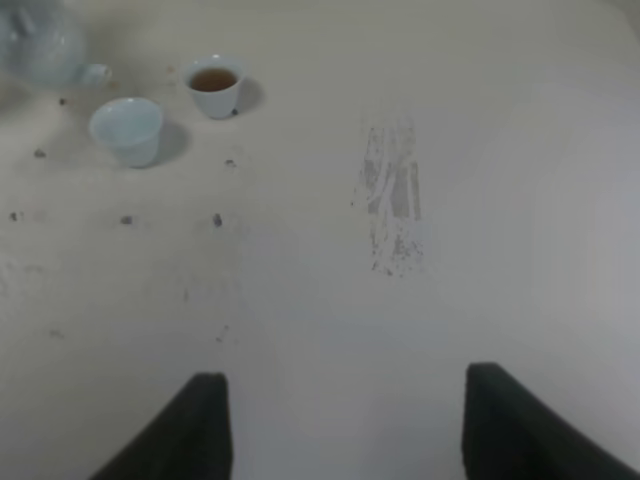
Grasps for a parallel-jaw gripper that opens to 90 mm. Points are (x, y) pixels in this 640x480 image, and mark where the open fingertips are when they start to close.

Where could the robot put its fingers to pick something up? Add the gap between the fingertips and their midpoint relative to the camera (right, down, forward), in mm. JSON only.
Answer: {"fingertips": [[174, 104], [259, 93]], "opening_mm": 76, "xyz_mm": [-91, -130, 544]}

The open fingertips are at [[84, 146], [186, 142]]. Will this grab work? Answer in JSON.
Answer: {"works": true}

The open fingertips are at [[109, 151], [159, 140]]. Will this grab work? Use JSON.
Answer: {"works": false, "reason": "too_narrow"}

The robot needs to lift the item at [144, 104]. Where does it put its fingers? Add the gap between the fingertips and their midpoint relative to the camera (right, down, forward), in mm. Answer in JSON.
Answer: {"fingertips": [[86, 158], [181, 134]], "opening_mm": 78, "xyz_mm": [-152, -82, 504]}

